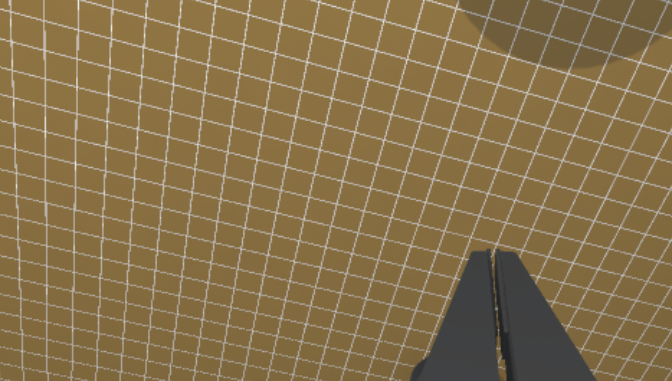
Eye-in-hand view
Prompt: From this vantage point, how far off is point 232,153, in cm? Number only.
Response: 52.3

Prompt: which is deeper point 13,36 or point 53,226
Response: point 53,226

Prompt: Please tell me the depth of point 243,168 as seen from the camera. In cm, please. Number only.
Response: 52.9

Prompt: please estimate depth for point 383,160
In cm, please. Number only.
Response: 50.3

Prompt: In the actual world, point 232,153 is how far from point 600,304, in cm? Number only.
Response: 35.1

